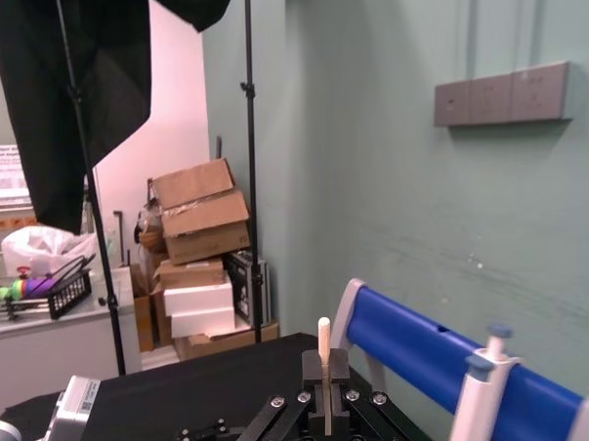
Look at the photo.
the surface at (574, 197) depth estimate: 0.617m.
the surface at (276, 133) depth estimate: 1.626m.
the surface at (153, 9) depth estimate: 2.404m.
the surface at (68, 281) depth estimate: 1.189m.
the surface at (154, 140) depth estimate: 2.538m.
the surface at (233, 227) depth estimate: 1.890m.
